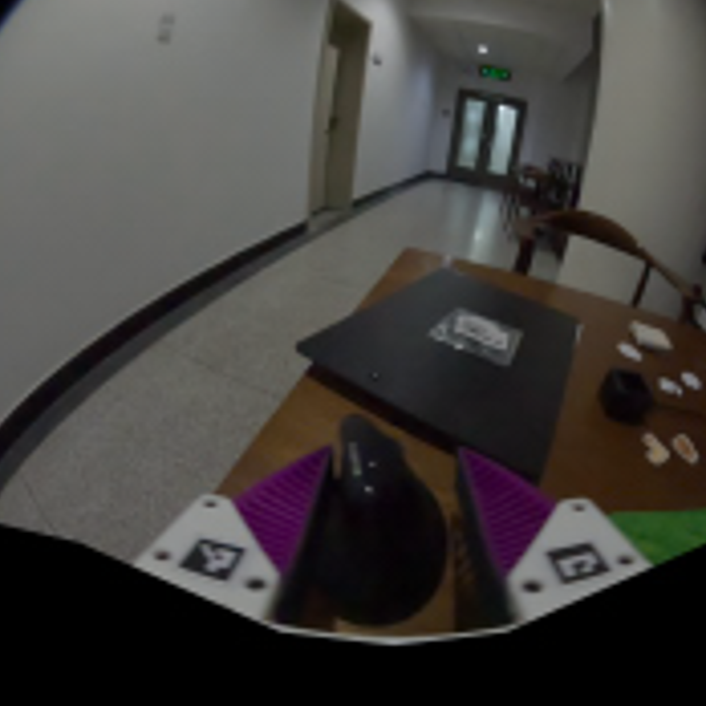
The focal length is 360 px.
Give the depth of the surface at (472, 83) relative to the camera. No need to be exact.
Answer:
approx. 15 feet
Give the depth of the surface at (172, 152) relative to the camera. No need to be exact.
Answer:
approx. 4 feet
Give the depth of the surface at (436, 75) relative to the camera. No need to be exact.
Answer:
approx. 15 feet
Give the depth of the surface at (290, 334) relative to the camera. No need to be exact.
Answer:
approx. 6 feet
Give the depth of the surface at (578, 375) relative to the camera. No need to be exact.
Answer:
approx. 1 foot
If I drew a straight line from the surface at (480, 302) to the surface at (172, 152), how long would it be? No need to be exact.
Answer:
approx. 5 feet
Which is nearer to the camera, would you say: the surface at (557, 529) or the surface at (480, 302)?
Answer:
the surface at (557, 529)
